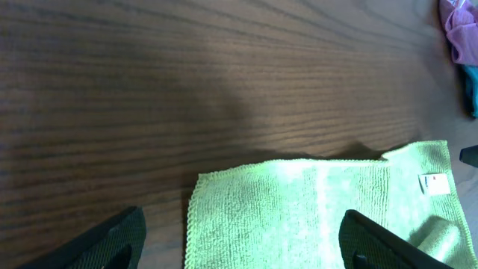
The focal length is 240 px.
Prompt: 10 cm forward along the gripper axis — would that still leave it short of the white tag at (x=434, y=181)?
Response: Yes

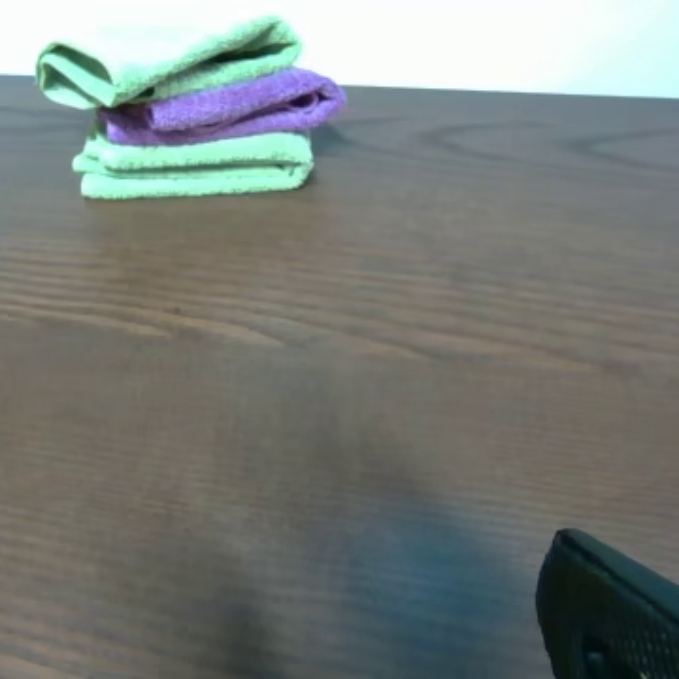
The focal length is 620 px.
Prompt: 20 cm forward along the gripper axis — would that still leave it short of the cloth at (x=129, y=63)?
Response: Yes

